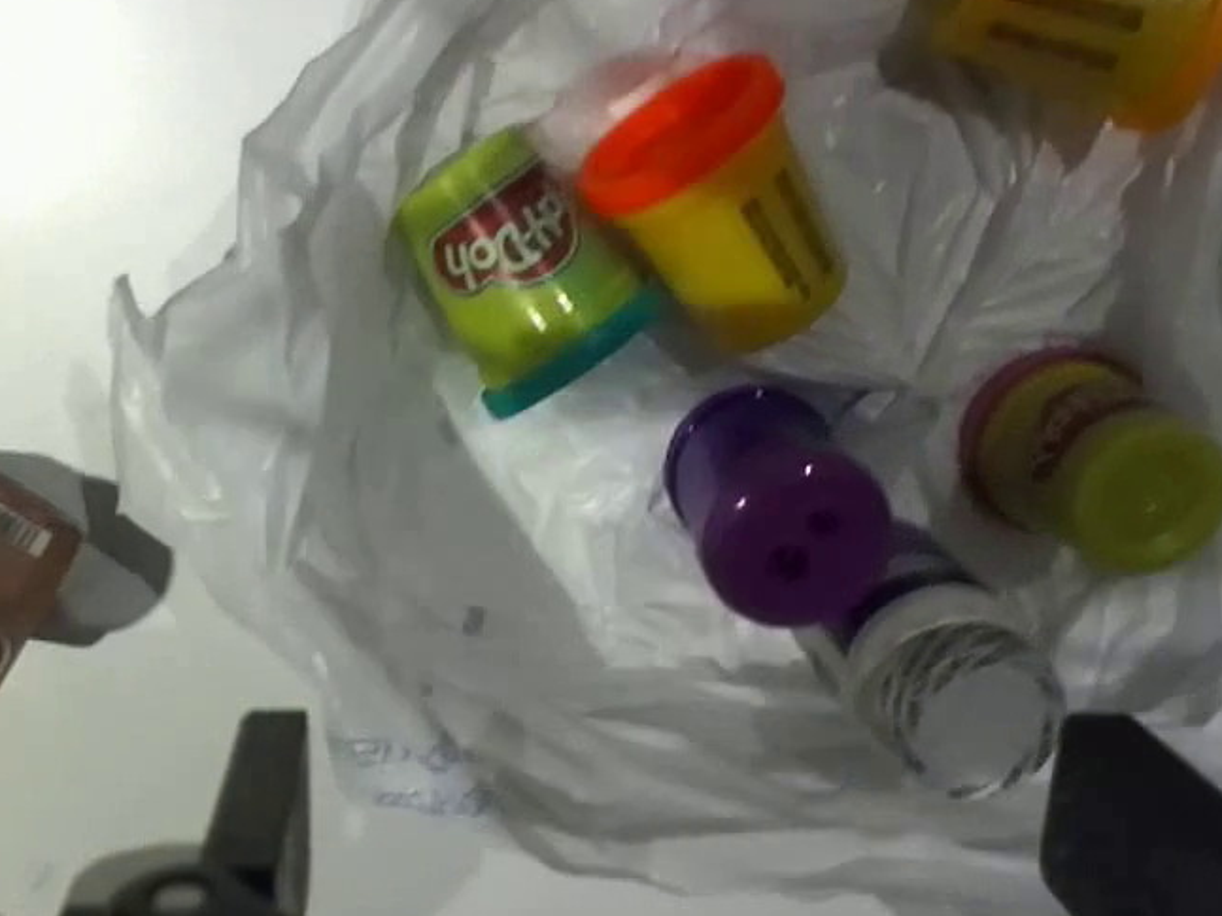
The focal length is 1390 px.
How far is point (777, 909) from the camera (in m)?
0.44
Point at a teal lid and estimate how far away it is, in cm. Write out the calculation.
Location: (573, 363)
Edge pixels: (488, 413), (666, 299)
Size in the image = sqrt((666 - 488)^2 + (413 - 299)^2) = 211 px
Physical size ≈ 5.0 cm
Distance = focal length * physical size / size in the image = 1390 * 5.0 / 211 = 32.9 cm
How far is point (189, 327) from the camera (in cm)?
26.2
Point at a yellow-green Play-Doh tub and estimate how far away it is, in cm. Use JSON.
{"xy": [1100, 456], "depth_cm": 32.7}
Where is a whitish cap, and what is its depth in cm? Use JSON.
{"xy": [958, 694], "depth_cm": 31.1}
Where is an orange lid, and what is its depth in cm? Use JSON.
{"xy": [686, 136], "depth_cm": 31.4}
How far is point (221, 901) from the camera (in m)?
0.12
